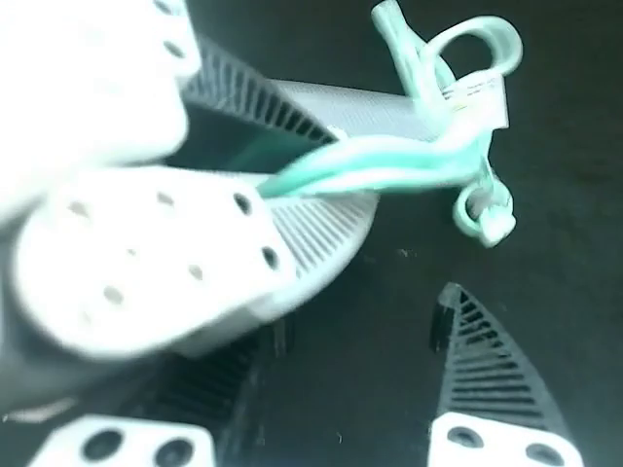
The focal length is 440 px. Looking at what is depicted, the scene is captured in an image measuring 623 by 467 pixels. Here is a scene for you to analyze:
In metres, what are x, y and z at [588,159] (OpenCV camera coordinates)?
(0.134, -0.032, 0.213)

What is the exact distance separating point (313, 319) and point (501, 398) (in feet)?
0.444

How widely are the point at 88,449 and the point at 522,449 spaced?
71 mm

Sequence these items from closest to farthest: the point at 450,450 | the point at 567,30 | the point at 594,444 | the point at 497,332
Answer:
1. the point at 450,450
2. the point at 497,332
3. the point at 594,444
4. the point at 567,30

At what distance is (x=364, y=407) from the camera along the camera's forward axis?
19.5cm

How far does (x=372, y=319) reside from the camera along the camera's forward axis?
209 mm

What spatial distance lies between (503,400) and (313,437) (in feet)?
0.427

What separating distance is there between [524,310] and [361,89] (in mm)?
153

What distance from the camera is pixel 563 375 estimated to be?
18.1 cm

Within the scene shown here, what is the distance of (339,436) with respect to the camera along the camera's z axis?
7.59 inches

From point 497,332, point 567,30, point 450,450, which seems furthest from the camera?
point 567,30

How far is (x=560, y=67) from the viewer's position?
0.236 meters

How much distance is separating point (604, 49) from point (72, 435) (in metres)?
0.285

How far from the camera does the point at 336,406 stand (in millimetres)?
198

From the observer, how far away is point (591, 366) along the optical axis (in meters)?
0.179

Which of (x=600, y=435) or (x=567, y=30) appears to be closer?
(x=600, y=435)

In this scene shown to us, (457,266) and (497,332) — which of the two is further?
(457,266)

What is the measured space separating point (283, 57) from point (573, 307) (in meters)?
0.222

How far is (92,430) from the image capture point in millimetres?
74

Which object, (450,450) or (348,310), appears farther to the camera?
(348,310)

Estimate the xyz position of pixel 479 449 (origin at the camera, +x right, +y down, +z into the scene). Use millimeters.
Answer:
(28, 37, 73)

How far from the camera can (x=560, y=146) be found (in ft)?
0.720

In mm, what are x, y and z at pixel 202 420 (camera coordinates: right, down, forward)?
(-20, 37, 83)
